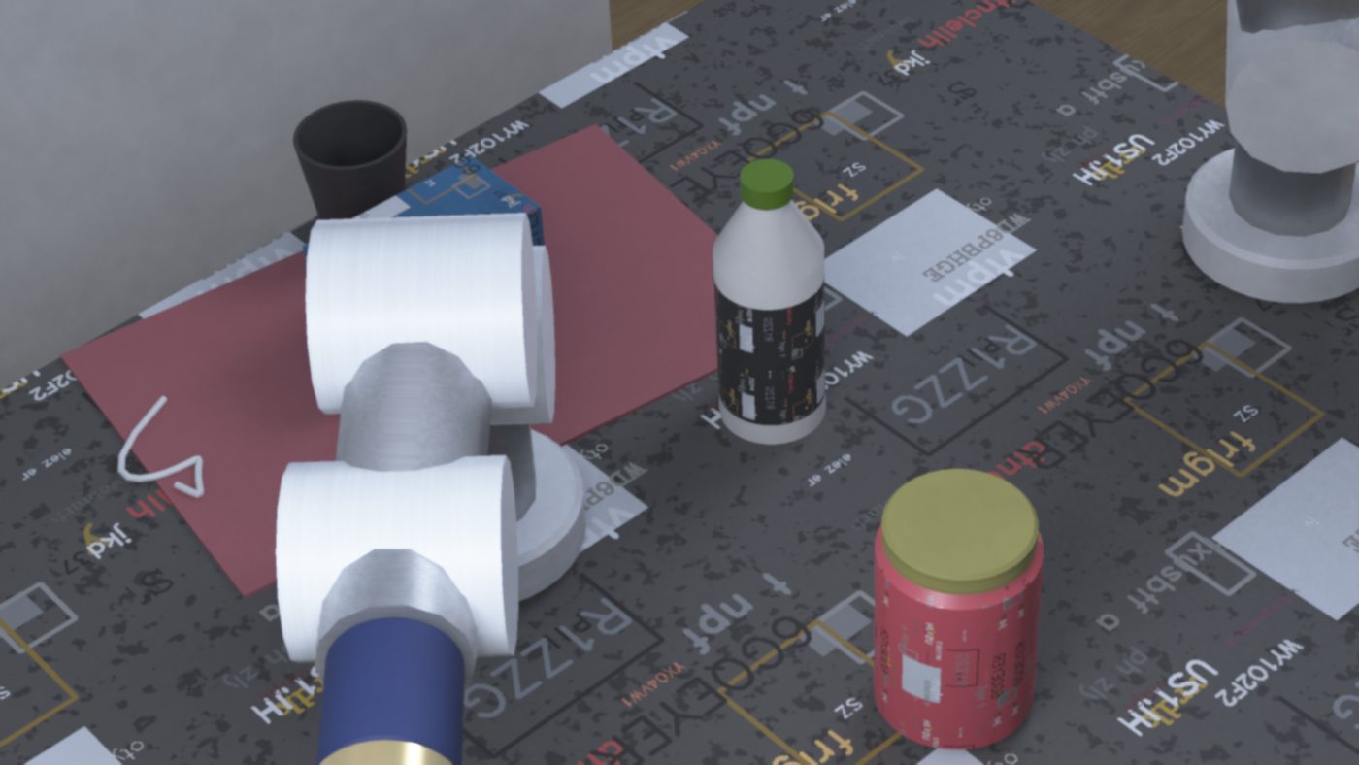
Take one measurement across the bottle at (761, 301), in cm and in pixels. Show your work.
Actual span ~ 6.3 cm
Edge pixels: (714, 303), (824, 299)
Span in pixels = sqrt((824 - 714)**2 + (303 - 299)**2) = 110 px
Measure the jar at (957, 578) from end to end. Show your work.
Actual span ~ 15.0 cm
Edge pixels: (956, 748), (959, 469)
Span in pixels = sqrt((959 - 956)**2 + (748 - 469)**2) = 279 px
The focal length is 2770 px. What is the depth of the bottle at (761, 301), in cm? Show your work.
Distance from the camera = focal length * actual span / span in pixels = 2770 * 6.3 / 110 = 158.6 cm
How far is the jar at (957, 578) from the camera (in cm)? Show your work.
Distance from the camera = focal length * actual span / span in pixels = 2770 * 15.0 / 279 = 148.9 cm
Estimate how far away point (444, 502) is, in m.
1.279
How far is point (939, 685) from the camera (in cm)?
143.0
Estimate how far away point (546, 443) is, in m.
1.602
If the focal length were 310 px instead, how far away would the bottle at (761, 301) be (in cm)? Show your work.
Distance from the camera = focal length * actual span / span in pixels = 310 * 6.3 / 110 = 17.8 cm
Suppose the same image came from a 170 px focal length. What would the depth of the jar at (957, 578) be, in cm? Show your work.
Distance from the camera = focal length * actual span / span in pixels = 170 * 15.0 / 279 = 9.1 cm
